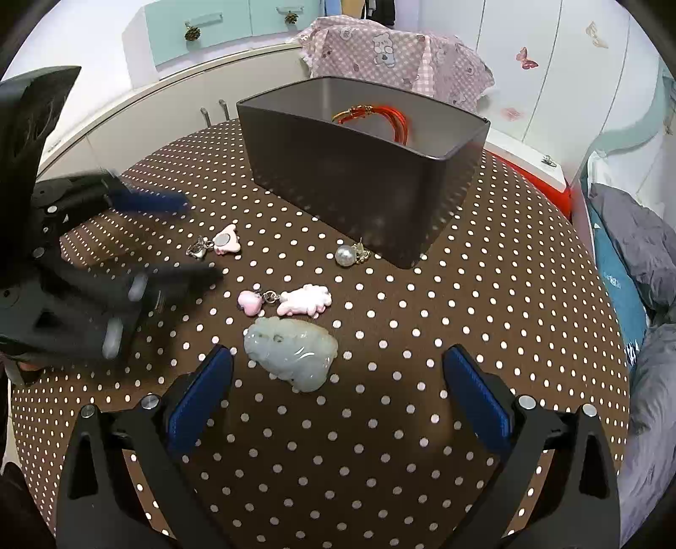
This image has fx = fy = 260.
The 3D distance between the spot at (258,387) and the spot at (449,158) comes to 12 cm.
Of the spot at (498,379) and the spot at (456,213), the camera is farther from the spot at (456,213).
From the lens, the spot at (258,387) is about 10 cm away.
